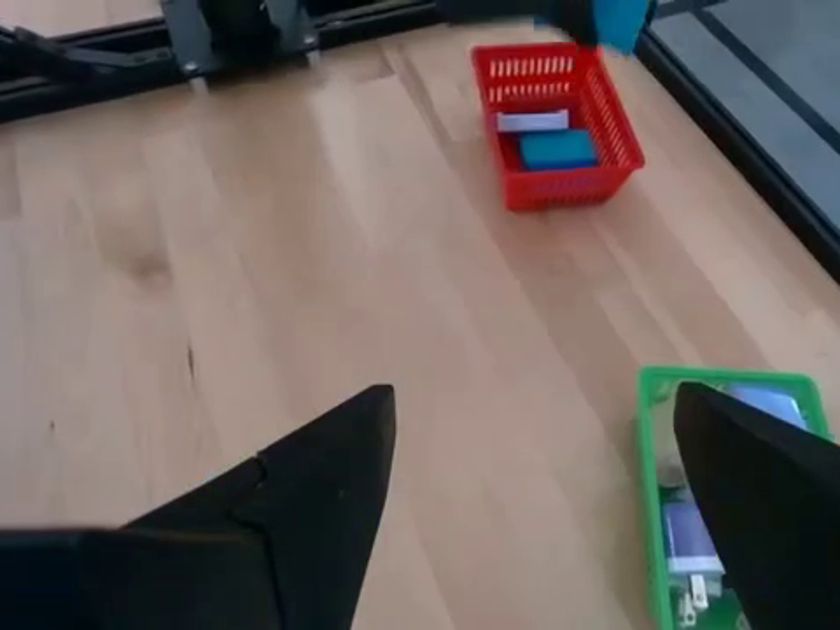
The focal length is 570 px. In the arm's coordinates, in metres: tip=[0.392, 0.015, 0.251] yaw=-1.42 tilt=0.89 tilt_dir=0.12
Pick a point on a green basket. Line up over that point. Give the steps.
Green basket: pixel (660, 377)
Spot straight below the gripper: (490, 569)
Error right in the image ≈ 0.103 m
Error up in the image ≈ 0.104 m
Image right, in the arm's axes = (cos(yaw), sin(yaw)) = (cos(-1.42), sin(-1.42)) = (0.150, -0.989)
Image up, in the arm's axes = (-sin(yaw), cos(yaw)) = (0.989, 0.150)
Move = error right × image right + error up × image up = 0.103 × (0.150, -0.989) + 0.104 × (0.989, 0.150) = (0.118, -0.086) m
Goal = tip + move = (0.392, 0.015) + (0.118, -0.086) = (0.510, -0.071) m
Length of the move = √(0.118² + (-0.086)²) = 0.146 m
Lined up already (within 0.02 m)? 0.146 ≥ 0.02, so no
